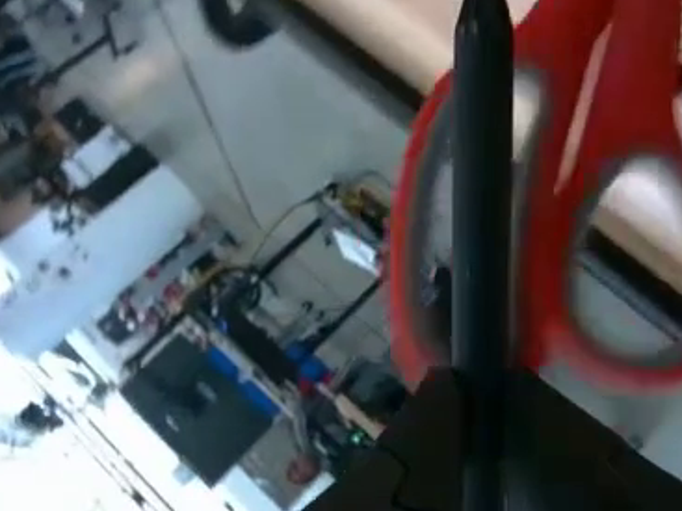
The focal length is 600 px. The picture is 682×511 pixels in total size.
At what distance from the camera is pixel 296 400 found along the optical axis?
289.1cm

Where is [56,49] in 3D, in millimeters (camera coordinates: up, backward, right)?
(1194, -3819, -1631)

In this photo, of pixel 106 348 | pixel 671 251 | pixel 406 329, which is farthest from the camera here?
pixel 106 348

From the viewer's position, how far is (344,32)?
406 mm

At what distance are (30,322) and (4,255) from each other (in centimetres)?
45.4

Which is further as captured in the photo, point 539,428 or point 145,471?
point 145,471

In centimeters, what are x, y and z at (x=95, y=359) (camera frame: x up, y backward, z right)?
(-70.7, -425.5, -162.4)

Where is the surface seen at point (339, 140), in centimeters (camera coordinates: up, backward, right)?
(53.0, -284.9, 0.3)

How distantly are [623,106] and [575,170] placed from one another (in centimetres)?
1.7

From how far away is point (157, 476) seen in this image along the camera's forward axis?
382.3cm

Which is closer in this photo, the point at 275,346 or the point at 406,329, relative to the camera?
the point at 406,329

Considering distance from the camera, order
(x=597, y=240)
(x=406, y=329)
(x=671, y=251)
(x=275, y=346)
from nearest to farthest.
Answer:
(x=406, y=329)
(x=671, y=251)
(x=597, y=240)
(x=275, y=346)

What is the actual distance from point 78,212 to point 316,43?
4279 millimetres

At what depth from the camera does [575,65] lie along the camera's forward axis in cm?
11.7

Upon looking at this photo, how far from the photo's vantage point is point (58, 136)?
170.92 inches

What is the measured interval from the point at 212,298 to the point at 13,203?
1.988 metres

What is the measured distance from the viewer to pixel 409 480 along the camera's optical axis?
0.064 metres

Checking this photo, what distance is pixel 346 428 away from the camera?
2.845 meters

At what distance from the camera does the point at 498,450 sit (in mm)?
85

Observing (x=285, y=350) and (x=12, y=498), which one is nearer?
(x=285, y=350)

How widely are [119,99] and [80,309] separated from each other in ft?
5.206

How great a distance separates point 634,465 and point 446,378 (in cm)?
3.7

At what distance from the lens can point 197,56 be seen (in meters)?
3.498
